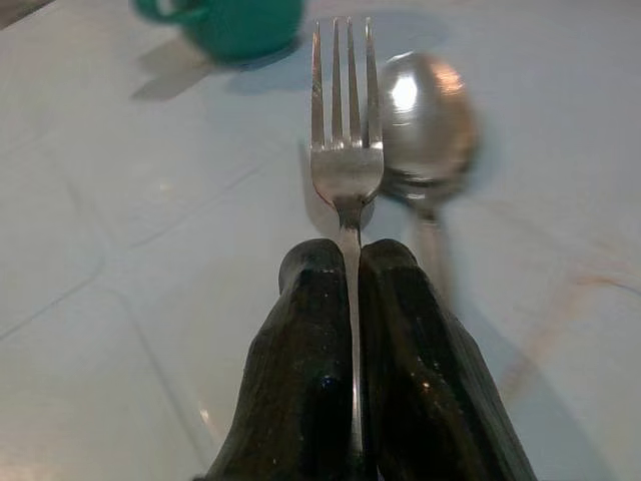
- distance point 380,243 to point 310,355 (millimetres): 45
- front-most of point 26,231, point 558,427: point 558,427
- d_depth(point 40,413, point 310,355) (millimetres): 37
